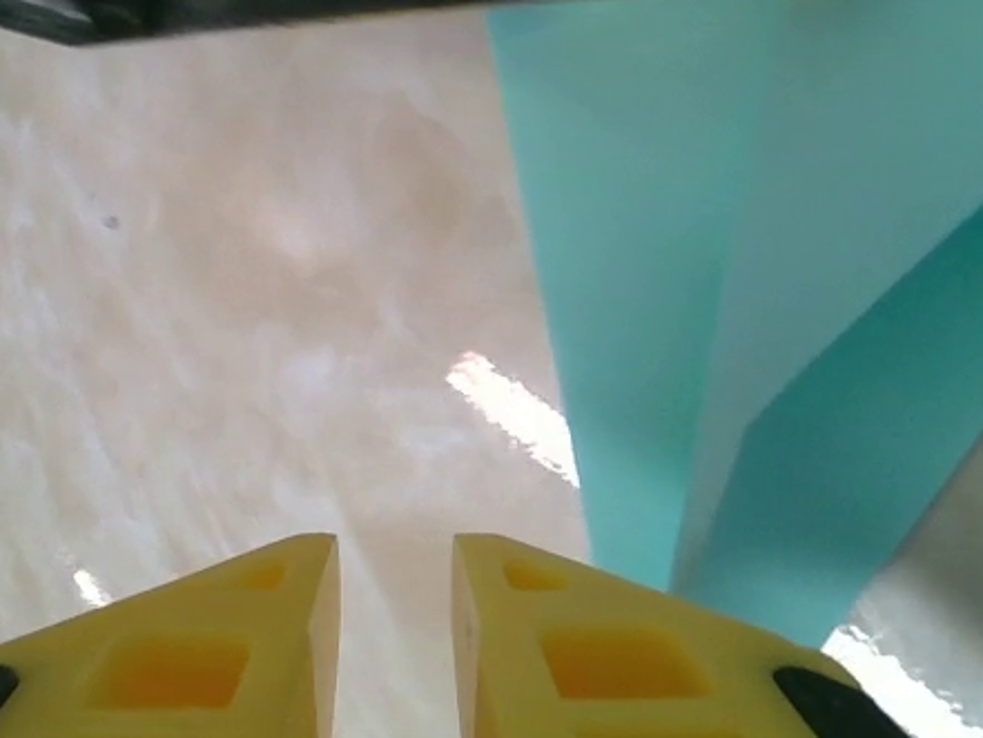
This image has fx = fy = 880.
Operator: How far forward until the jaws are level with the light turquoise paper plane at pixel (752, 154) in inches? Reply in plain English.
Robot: Only counting the approach direction, the light turquoise paper plane at pixel (752, 154) is forward of the fingertip plane by 1.3 inches.
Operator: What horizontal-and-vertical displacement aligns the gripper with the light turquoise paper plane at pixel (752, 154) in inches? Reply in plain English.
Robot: In the plane perpendicular to the gripper's axis, the tool must move to align with the light turquoise paper plane at pixel (752, 154) by 1.7 inches right and 1.4 inches up.
